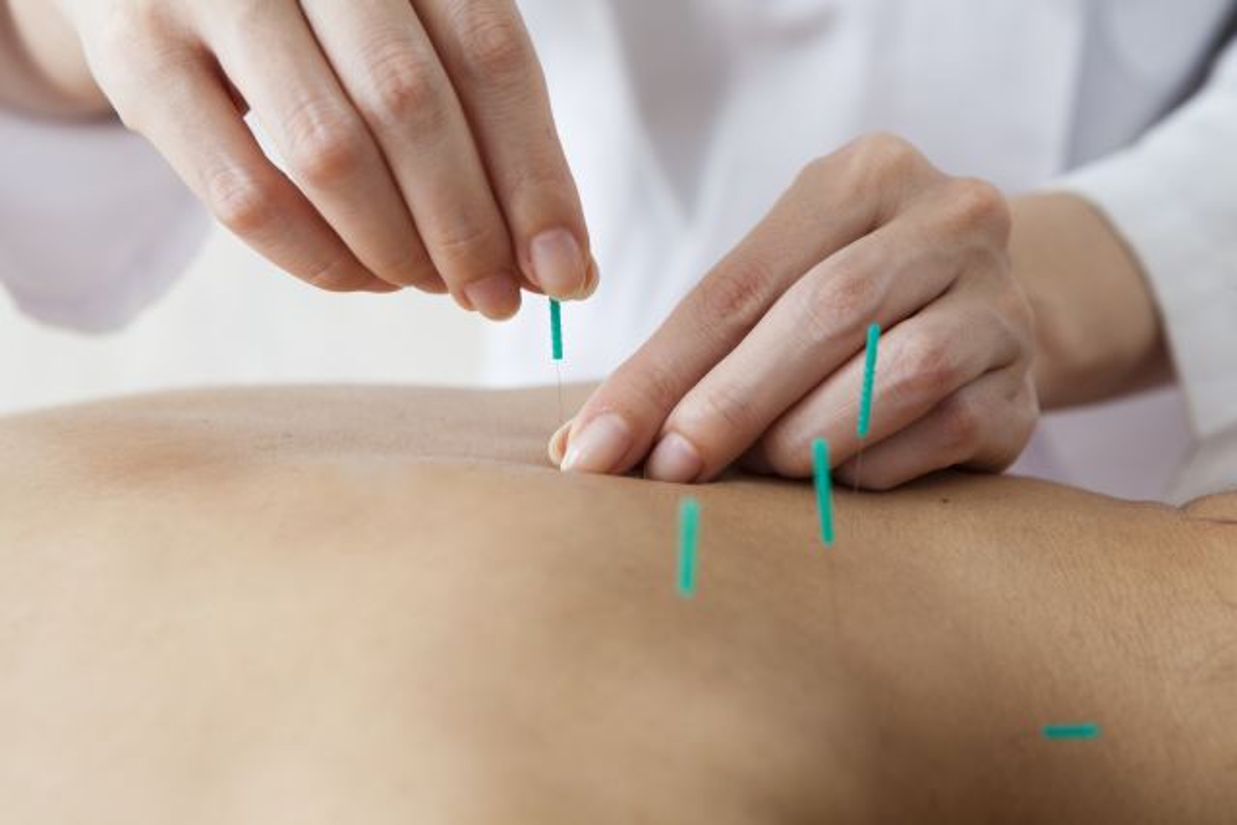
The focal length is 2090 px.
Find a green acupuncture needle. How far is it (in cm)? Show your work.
Position in the image: (866, 395)
Endpoints: (857, 491), (874, 325)
Apparent span = sqrt((874 - 857)**2 + (491 - 325)**2) = 167 px
True span ~ 3.3 cm
Distance = focal length * true span / apparent span = 2090 * 3.3 / 167 = 41.3 cm
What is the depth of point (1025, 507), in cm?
41.0
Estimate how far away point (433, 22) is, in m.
0.391
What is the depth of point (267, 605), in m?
0.343
